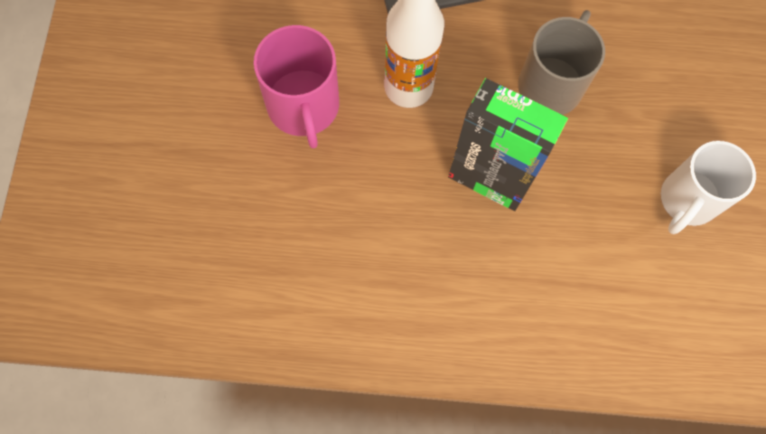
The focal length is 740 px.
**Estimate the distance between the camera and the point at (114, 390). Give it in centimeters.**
Roughly 144.3 centimeters

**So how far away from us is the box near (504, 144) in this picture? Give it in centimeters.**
Roughly 72.0 centimeters

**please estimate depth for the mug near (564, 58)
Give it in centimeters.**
Roughly 90.7 centimeters

